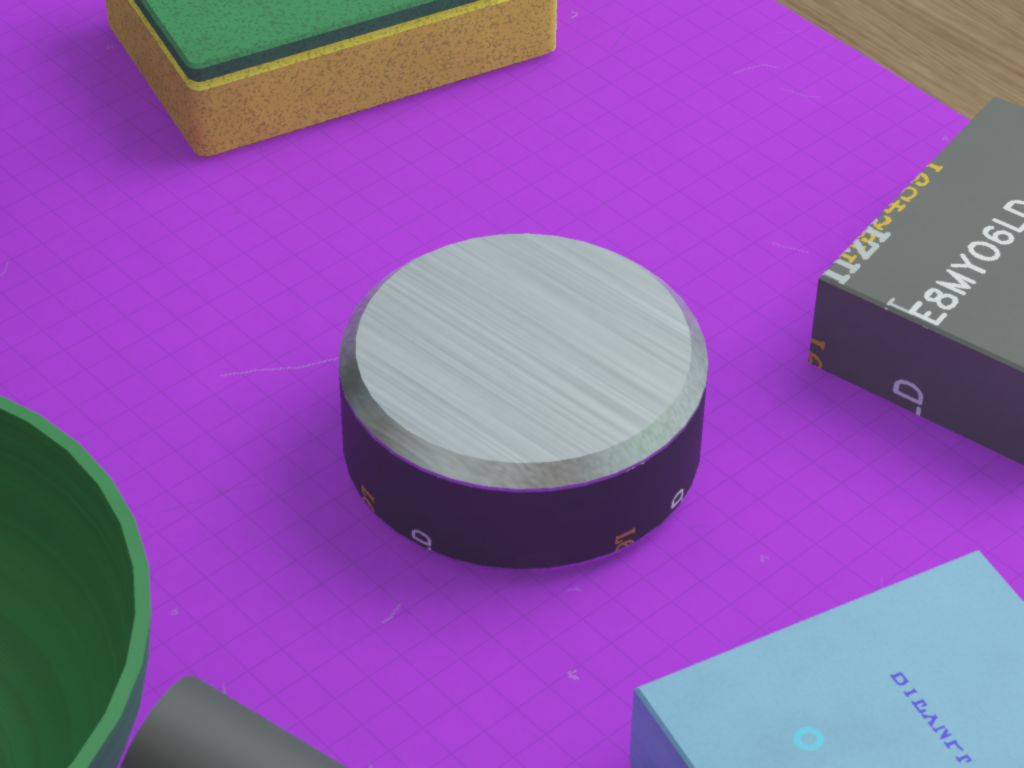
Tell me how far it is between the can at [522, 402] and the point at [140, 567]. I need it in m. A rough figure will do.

0.11

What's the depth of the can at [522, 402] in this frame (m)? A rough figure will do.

0.56

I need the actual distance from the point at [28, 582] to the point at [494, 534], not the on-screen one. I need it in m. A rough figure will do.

0.10

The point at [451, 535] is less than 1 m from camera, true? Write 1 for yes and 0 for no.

1

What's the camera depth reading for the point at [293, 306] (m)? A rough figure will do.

0.64

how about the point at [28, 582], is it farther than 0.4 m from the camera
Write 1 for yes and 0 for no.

1

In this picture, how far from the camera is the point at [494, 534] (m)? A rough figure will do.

0.56

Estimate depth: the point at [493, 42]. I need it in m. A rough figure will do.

0.70

